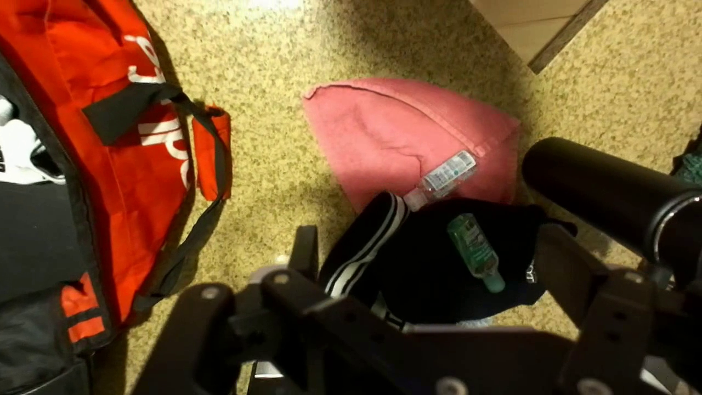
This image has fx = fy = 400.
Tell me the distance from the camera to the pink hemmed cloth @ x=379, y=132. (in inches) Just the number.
19.1
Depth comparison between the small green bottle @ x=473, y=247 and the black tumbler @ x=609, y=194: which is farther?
small green bottle
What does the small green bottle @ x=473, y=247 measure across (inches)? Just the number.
1.5
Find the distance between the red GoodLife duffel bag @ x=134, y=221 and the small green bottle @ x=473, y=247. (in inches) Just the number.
15.0
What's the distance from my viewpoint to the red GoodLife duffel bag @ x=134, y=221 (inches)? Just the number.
15.9
